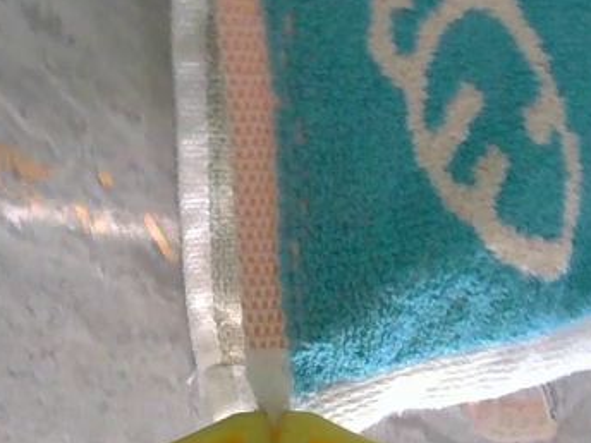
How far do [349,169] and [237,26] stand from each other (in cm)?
3.1

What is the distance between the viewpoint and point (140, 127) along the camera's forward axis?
132mm

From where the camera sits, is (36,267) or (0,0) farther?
(36,267)

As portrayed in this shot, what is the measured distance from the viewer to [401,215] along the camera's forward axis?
11.9 centimetres

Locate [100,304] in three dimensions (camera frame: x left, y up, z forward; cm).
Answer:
(4.3, -1.8, 14.8)

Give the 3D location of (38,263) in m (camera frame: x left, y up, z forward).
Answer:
(0.054, -0.009, 0.140)

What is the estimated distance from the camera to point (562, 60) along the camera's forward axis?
128mm

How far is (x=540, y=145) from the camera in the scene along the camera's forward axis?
12.7 cm

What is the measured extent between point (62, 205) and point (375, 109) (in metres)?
0.066

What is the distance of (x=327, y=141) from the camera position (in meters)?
0.116

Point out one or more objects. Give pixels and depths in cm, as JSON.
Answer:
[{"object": "towel", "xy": [478, 45], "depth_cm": 12.3}]

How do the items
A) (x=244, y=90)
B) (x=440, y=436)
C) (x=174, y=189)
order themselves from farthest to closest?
(x=440, y=436) → (x=174, y=189) → (x=244, y=90)

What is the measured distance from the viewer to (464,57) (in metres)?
0.122

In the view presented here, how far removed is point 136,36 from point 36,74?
0.020 metres

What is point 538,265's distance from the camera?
0.127 meters

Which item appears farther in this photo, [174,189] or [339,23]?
[174,189]

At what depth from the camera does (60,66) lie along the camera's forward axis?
0.123 m

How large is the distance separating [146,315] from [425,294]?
6.6cm
